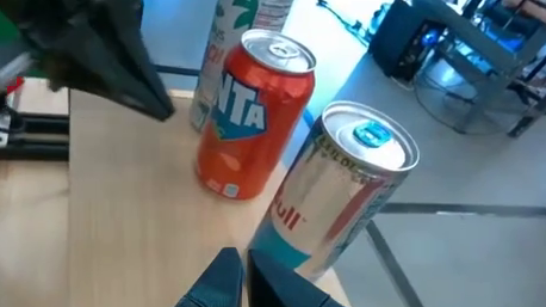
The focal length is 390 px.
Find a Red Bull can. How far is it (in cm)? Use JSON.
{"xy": [355, 161], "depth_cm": 17.7}
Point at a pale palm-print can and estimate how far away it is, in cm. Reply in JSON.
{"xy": [249, 8], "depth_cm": 28.4}
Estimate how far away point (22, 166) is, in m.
0.482
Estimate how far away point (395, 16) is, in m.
3.073
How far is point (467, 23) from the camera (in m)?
2.762
